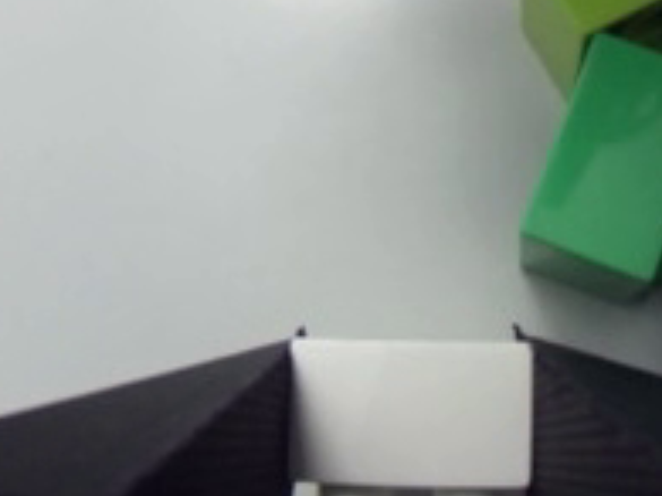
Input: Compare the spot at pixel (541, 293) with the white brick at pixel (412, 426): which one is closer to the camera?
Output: The white brick at pixel (412, 426).
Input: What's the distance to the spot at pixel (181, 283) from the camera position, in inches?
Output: 5.7 inches.
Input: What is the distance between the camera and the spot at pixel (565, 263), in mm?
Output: 108 millimeters.
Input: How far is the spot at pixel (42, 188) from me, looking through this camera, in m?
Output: 0.155 meters.
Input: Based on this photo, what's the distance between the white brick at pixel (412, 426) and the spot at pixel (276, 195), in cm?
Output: 5.9 centimeters.
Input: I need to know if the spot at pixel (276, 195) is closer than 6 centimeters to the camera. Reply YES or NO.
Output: NO.
